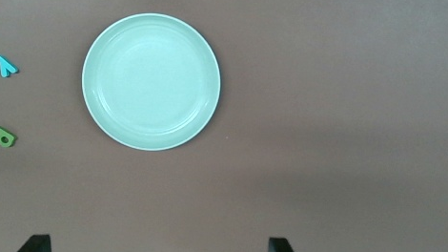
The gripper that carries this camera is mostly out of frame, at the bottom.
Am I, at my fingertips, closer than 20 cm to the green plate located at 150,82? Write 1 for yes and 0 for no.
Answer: 0
